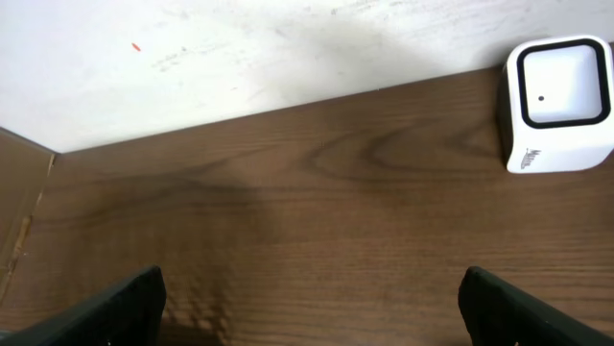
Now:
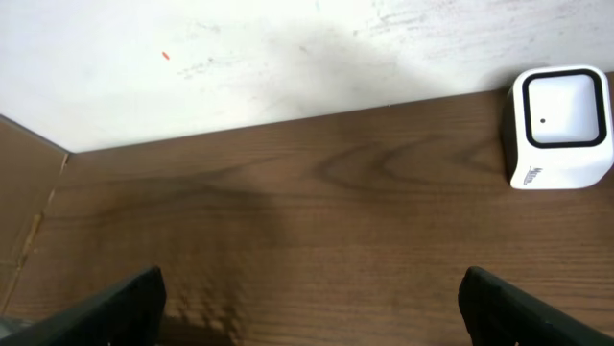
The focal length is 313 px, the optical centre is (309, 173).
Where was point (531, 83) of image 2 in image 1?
[526, 57]
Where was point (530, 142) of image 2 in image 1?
[526, 122]
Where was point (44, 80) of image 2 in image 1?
[15, 79]
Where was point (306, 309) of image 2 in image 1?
[295, 307]
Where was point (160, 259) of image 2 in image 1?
[147, 258]
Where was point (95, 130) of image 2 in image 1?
[77, 129]
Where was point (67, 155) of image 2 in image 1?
[54, 155]
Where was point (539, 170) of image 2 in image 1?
[537, 152]
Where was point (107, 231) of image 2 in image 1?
[95, 231]
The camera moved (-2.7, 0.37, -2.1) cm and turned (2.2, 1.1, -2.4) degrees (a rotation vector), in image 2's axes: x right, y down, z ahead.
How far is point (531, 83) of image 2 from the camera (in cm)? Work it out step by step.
In image 1: (526, 57)
Lens distortion: small
Corrected for the turn = (526, 57) rotated by (-2.2, -1.1, 2.4) degrees = (519, 81)
Parallax in x = 519 - 531 = -12 px
Pixels from centre = 519 - 309 = 210 px
Depth = (focal length × move right - pixels from centre × move ahead) / parallax = (313 × (-2.7) - 210 × (-2.1)) / (-12) = (-845.1 - (-441)) / (-12) = -404.1 / (-12) = 33.7 cm
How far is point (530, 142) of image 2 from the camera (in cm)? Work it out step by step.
In image 1: (526, 122)
Lens distortion: small
Corrected for the turn = (526, 122) rotated by (-2.2, -1.1, 2.4) degrees = (518, 144)
Parallax in x = 518 - 530 = -12 px
Pixels from centre = 518 - 309 = 209 px
Depth = (focal length × move right - pixels from centre × move ahead) / parallax = (313 × (-2.7) - 209 × (-2.1)) / (-12) = (-845.1 - (-438.9)) / (-12) = -406.2 / (-12) = 33.9 cm
